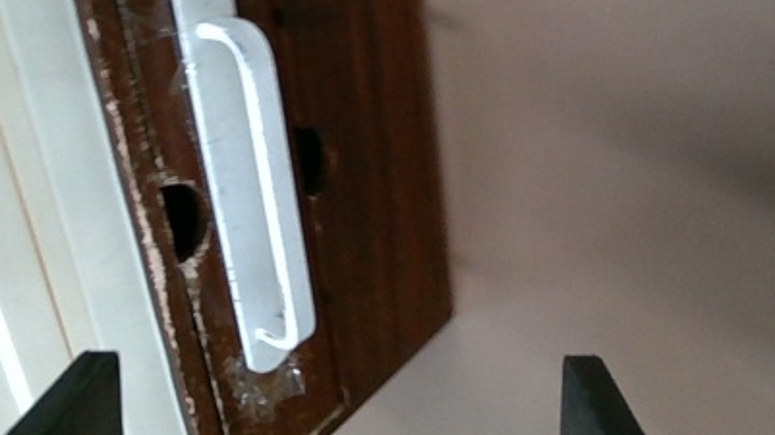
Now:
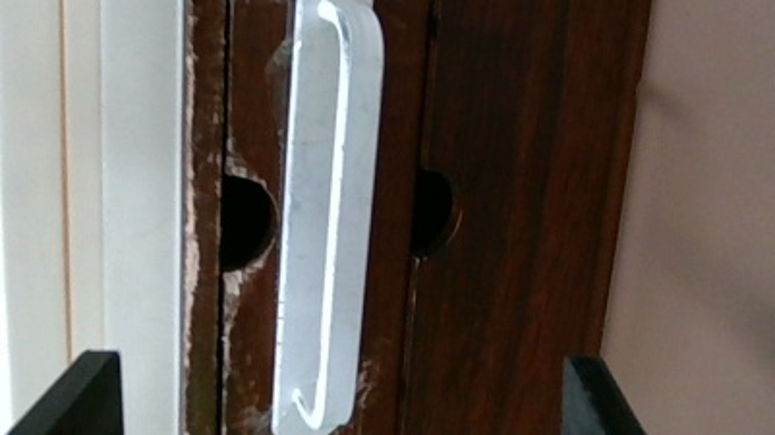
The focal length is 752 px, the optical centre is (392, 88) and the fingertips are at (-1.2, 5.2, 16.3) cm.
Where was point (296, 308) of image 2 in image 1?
[243, 268]
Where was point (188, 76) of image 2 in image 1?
[113, 119]
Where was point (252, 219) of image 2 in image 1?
[185, 214]
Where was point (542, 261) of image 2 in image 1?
[393, 165]
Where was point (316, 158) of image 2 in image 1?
[227, 148]
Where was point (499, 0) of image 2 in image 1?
out of view
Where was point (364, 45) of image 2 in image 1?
[257, 51]
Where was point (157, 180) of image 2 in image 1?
[108, 212]
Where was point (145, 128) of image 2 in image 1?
[87, 174]
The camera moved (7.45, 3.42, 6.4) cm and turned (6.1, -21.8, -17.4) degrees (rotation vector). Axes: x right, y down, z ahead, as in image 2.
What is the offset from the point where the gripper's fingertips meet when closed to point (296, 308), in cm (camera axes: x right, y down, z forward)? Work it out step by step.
Match in image 1: (243, 268)
Lens distortion: small
Corrected for the turn = (243, 268) rotated by (-6.1, 21.8, 17.4) degrees = (468, 341)
Disparity in x = 468 - 296 = 172 px
Pixels from centre = 468 - 392 = 76 px
Depth = (focal length × move right - pixels from centre × move ahead) / disparity = (752 × 7.45 - 76 × 6.4) / 172 = (5602.4 - 486.4) / 172 = 5116 / 172 = 29.7 cm
Right of the camera = (x - centre x) × depth / focal length = (296 - 392) × 29.7 / 752 = -3.8 cm
Down from the camera = (y - centre y) × depth / focal length = (308 - 88) × 29.7 / 752 = 8.7 cm
From the fingertips = (right, down, depth) - fingertips = (-3.8, 8.7, 29.7) - (-1.2, 5.2, 16.3) = (-2.6, 3.5, 13.4) cm
Would closing now pinch that exact spot? no
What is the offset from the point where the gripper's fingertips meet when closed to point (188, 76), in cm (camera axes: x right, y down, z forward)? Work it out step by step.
Match in image 1: (113, 119)
Lens distortion: small
Corrected for the turn = (113, 119) rotated by (-6.1, 21.8, 17.4) degrees = (398, 157)
Disparity in x = 398 - 188 = 210 px
Pixels from centre = 398 - 392 = 6 px
Depth = (focal length × move right - pixels from centre × move ahead) / disparity = (752 × 7.45 - 6 × 6.4) / 210 = (5602.4 - 38.4) / 210 = 5564 / 210 = 26.5 cm
Right of the camera = (x - centre x) × depth / focal length = (188 - 392) × 26.5 / 752 = -7.2 cm
Down from the camera = (y - centre y) × depth / focal length = (76 - 88) × 26.5 / 752 = -0.4 cm
From the fingertips = (right, down, depth) - fingertips = (-7.2, -0.4, 26.5) - (-1.2, 5.2, 16.3) = (-6.0, -5.6, 10.2) cm
Would closing now pinch that exact spot? no
